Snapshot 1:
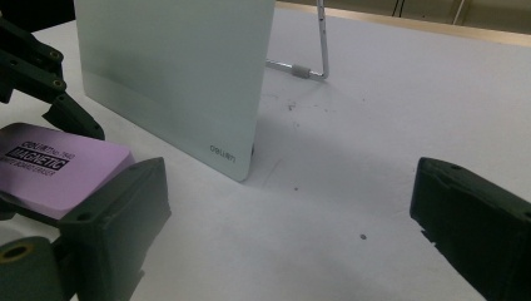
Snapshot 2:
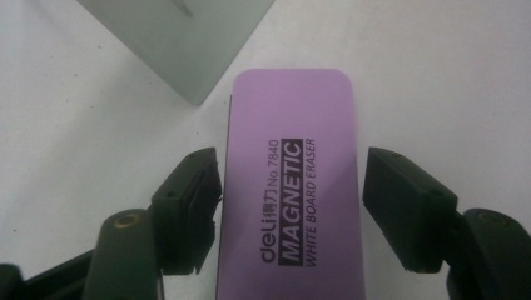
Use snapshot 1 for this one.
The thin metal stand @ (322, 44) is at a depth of 9.1 inches.
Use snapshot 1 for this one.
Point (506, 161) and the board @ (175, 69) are 8.9 inches apart.
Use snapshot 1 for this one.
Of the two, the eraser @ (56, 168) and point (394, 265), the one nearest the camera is point (394, 265).
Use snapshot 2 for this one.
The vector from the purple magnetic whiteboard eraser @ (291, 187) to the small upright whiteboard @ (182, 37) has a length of 3.3 inches.
